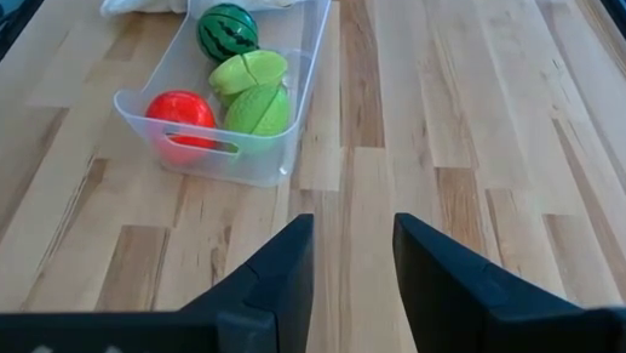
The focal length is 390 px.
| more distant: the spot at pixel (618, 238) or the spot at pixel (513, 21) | the spot at pixel (513, 21) |
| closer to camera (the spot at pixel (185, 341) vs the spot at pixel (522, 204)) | the spot at pixel (185, 341) |
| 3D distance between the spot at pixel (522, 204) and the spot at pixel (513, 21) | 11 inches |
